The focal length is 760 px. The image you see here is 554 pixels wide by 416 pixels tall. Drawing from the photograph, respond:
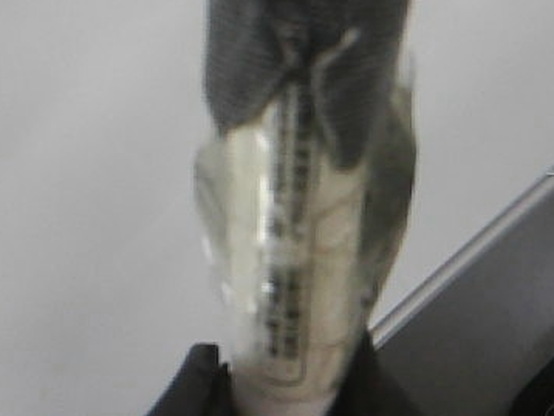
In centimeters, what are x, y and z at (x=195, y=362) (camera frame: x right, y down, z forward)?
(-1.3, 2.4, 11.7)

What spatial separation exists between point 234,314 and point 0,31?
0.15m

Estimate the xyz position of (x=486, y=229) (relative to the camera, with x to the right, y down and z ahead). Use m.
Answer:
(0.110, 0.011, 0.396)

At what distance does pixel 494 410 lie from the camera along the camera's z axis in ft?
3.43

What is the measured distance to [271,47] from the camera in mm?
78

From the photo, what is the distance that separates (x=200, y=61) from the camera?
250 mm

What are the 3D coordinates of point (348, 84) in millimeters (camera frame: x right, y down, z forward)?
(8, -13, 81)

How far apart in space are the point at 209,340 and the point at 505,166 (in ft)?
0.55

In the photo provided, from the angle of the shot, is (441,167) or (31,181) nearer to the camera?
(31,181)

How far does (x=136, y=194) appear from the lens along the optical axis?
269 millimetres

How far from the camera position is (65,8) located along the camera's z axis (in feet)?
0.72

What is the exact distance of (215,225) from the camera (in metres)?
0.10

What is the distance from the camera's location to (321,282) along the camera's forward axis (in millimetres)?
94

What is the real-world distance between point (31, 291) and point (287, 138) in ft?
0.69

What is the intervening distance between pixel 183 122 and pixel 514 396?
0.91 meters

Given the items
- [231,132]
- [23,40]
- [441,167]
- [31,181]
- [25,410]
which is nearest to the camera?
[231,132]

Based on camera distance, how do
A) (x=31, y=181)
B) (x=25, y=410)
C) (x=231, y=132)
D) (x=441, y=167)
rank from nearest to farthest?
(x=231, y=132) < (x=31, y=181) < (x=25, y=410) < (x=441, y=167)

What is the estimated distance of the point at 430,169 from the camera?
345 mm

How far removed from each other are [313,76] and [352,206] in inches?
0.74

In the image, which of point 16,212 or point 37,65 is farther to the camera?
point 16,212

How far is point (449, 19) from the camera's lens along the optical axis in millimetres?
296

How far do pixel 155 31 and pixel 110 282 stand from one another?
10.0 cm

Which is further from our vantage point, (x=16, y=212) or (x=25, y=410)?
(x=25, y=410)
